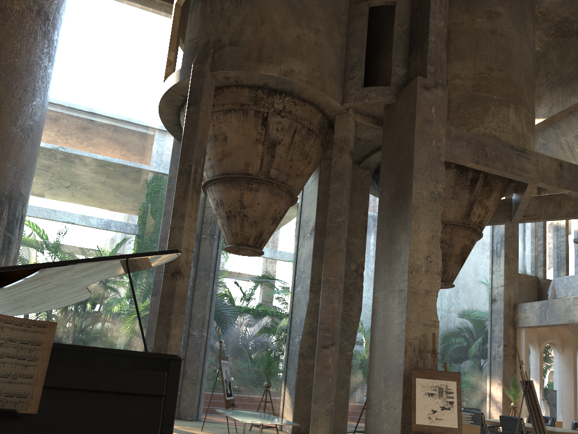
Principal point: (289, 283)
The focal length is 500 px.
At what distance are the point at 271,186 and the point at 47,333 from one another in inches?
336

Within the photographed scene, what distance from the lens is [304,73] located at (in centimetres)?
881

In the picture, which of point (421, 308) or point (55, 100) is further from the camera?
point (55, 100)

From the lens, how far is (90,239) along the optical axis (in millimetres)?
24360

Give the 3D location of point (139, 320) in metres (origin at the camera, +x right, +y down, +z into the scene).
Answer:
(-0.48, 0.11, 1.58)

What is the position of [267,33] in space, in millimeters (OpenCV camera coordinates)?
(-382, -4398, 8719)

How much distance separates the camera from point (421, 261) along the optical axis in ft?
26.2

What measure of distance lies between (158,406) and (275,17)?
29.6ft

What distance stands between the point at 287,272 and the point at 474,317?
3192cm

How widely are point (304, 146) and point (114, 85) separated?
1993 cm

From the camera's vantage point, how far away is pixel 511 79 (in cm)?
1060

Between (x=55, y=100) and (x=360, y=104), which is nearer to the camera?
(x=360, y=104)

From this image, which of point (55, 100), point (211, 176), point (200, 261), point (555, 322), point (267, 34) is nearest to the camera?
point (267, 34)

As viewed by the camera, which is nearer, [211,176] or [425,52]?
[425,52]

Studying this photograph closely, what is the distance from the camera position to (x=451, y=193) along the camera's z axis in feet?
35.5

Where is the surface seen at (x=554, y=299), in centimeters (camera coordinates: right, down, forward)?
(742, 44, 1389)

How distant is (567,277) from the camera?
47.1 feet

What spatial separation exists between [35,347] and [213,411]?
132 feet

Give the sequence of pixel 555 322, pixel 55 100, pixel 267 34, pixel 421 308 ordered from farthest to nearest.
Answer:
pixel 55 100
pixel 555 322
pixel 267 34
pixel 421 308

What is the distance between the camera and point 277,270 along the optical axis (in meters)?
26.5

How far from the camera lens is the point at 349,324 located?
450 inches

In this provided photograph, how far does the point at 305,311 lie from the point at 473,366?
1852 inches

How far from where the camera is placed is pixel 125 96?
25859 mm
